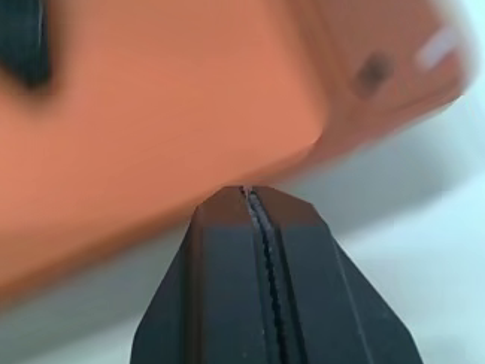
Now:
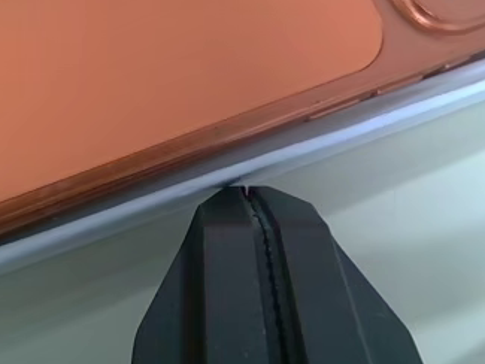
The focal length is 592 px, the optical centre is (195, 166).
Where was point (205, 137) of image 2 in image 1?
moved
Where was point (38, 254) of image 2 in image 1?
moved
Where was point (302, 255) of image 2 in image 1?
on the gripper
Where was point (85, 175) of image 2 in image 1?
moved
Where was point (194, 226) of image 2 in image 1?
on the gripper
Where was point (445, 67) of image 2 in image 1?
moved
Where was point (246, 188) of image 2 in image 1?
on the gripper
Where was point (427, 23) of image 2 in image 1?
moved
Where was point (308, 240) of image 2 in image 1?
on the gripper
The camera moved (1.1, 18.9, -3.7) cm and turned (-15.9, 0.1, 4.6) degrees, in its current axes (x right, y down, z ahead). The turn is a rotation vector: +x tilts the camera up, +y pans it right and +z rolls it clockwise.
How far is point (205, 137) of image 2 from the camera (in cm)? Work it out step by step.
Same point in image 1: it moved, so can't triangulate
Depth by eye ≈ 8.7 cm
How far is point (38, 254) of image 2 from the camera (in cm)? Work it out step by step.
Same point in image 1: it moved, so can't triangulate
Depth by eye ≈ 8.8 cm
